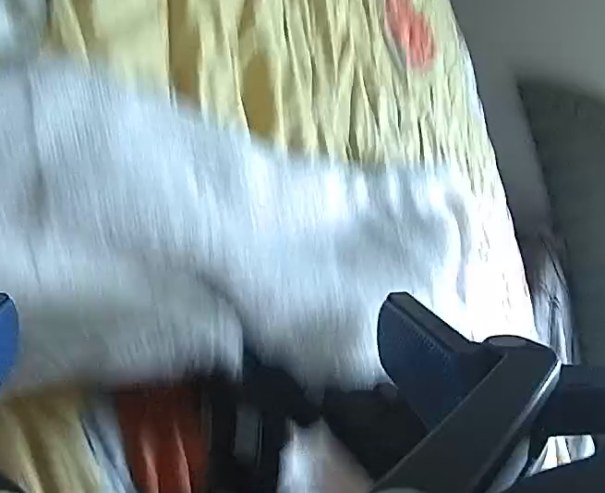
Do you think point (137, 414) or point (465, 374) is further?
point (137, 414)

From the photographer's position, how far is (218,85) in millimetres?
271

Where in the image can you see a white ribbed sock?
(106, 200)

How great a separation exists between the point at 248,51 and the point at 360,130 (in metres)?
0.139

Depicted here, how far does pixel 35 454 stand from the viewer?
0.179 metres

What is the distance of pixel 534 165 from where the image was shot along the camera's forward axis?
1.698 metres

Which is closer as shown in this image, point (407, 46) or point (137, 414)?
point (137, 414)

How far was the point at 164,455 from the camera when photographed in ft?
0.711

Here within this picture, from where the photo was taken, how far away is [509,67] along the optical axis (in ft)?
5.288

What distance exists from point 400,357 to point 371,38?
40.7 cm

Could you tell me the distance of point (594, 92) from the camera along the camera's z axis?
1.578 m

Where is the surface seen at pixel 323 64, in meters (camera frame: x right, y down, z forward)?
(0.014, -0.106, 0.396)

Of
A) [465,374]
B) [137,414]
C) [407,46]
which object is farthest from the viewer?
[407,46]

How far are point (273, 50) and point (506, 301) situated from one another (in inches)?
23.74

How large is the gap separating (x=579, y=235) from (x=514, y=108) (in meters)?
0.387

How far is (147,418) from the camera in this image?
214 millimetres

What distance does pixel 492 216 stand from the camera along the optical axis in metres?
0.844

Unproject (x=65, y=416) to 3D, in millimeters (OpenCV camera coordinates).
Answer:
(-67, 52, 191)
